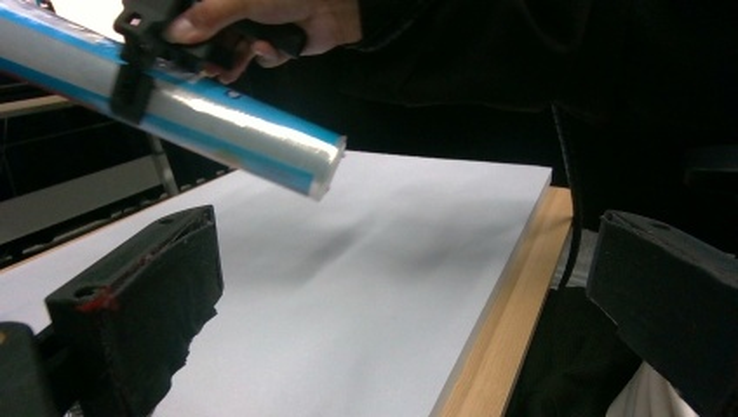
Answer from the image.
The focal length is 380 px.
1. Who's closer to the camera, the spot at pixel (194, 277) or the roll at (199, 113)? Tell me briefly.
The spot at pixel (194, 277) is closer to the camera.
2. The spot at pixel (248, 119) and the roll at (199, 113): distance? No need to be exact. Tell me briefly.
Estimated: 4 centimetres.
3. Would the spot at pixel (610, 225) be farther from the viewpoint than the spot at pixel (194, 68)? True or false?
false
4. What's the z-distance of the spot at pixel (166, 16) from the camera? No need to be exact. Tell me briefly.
I'd estimate 26 centimetres.
